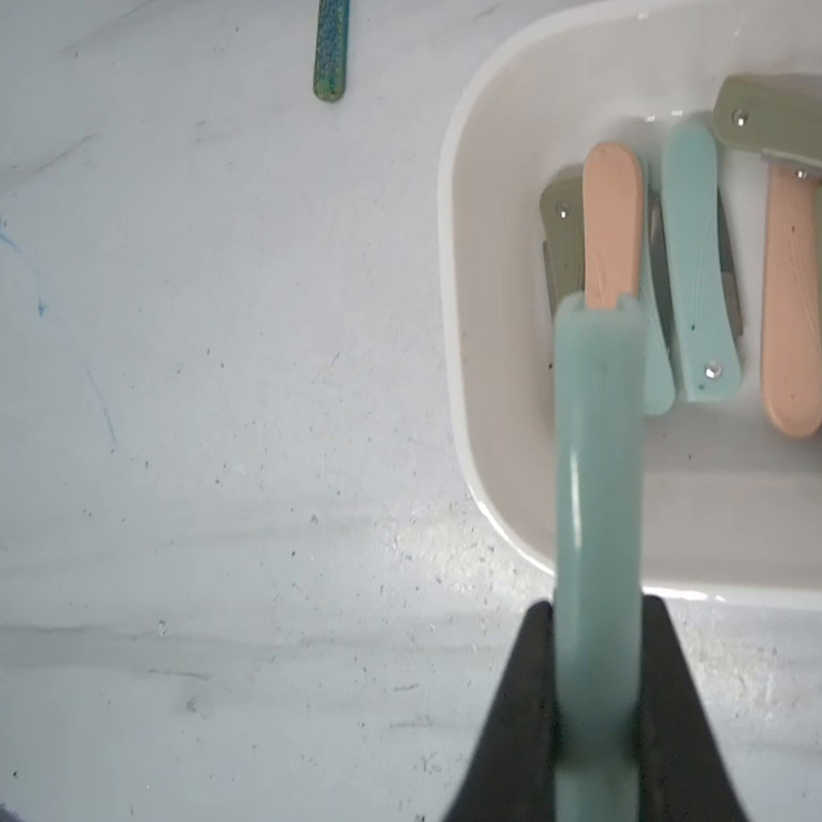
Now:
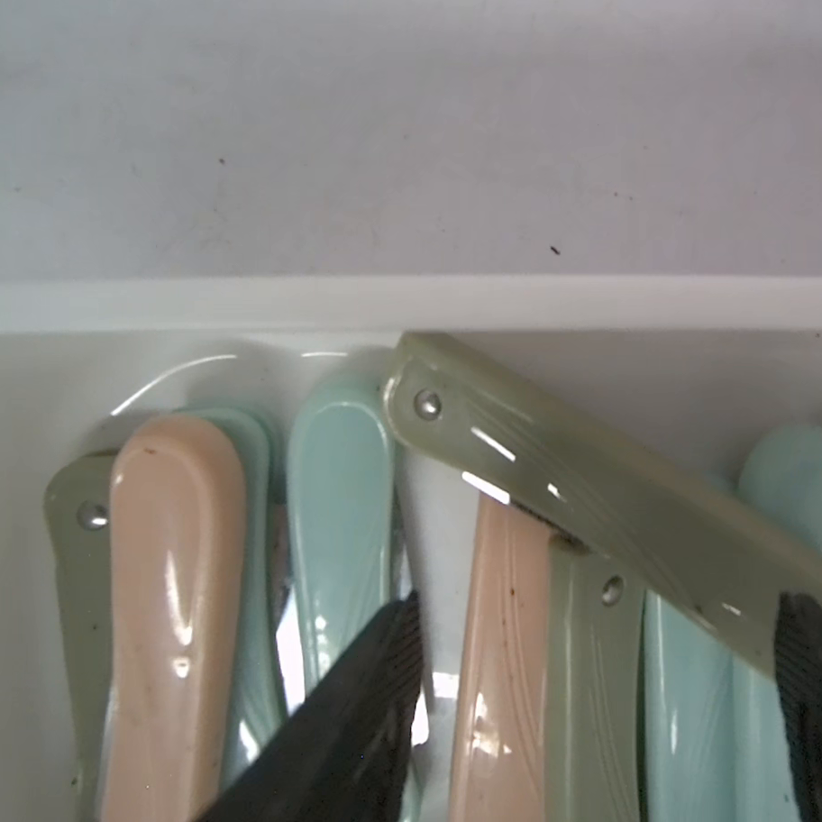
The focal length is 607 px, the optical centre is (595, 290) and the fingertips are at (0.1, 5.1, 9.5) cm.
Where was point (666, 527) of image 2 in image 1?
out of view
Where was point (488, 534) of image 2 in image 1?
[775, 199]
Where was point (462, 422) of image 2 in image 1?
[761, 122]
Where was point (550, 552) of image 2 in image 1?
[814, 197]
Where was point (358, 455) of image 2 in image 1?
[698, 164]
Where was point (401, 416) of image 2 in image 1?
[724, 127]
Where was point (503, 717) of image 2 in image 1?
[792, 305]
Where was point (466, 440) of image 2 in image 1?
[763, 133]
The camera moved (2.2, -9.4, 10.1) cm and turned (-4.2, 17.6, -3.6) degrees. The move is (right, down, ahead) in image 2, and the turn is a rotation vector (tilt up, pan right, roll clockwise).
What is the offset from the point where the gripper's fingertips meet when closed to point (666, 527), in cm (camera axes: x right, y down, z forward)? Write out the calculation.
Same point in image 1: out of view, so can't triangulate
Estimated depth ≈ 11.8 cm
Right of the camera ≈ 1.4 cm
Down from the camera ≈ 4.3 cm
Offset = (right, down, depth) − fingertips = (1.4, 4.3, 11.8) − (0.1, 5.1, 9.5) = (1.3, -0.8, 2.3) cm
Would the fingertips close on that exact spot? no
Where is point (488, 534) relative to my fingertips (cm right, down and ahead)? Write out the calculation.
Same point in image 1: (775, 199)
Lens distortion: small, but non-square pixels can throw off triangulation
Estimated depth ≈ 12.8 cm
Right of the camera ≈ -2.3 cm
Down from the camera ≈ 4.8 cm
Offset = (right, down, depth) − fingertips = (-2.3, 4.8, 12.8) − (0.1, 5.1, 9.5) = (-2.4, -0.3, 3.3) cm
Would the fingertips close on that exact spot? no
